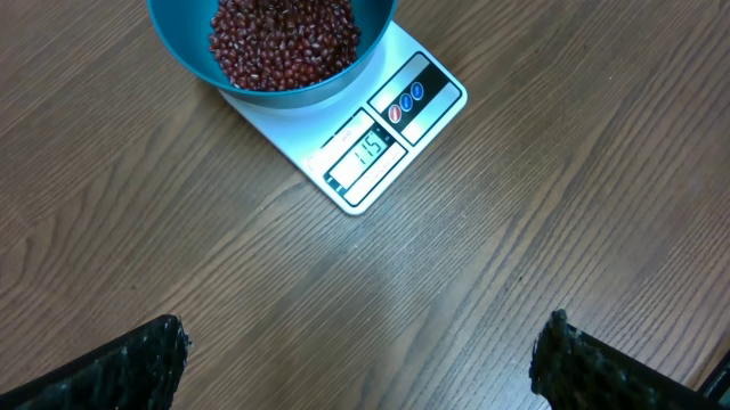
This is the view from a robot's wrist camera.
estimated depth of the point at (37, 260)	31.0 cm
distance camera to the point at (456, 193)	32.8 cm
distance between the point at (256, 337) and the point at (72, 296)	15.8 cm
